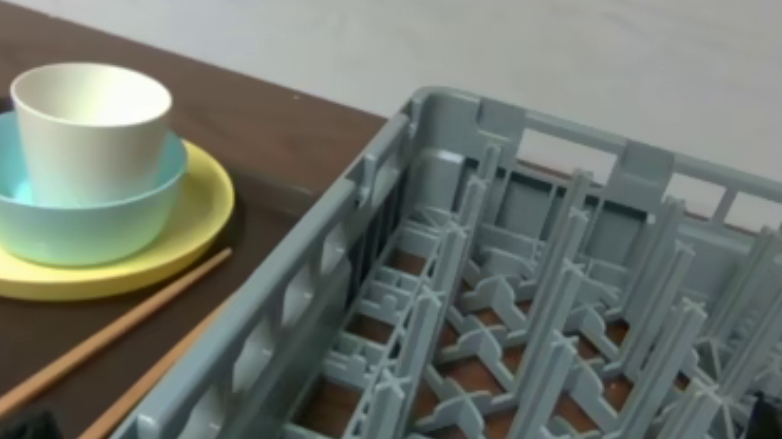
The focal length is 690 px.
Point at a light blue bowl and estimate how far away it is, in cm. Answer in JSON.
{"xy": [83, 235], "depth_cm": 34.8}
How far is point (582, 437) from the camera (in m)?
0.313
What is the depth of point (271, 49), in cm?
64.3
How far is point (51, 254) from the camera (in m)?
0.351
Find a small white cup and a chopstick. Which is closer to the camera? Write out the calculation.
Small white cup: at (91, 142), depth: about 33.0 cm
Chopstick: at (36, 385), depth: about 29.3 cm
Depths: 29.3 < 33.0
Closer to the camera: chopstick
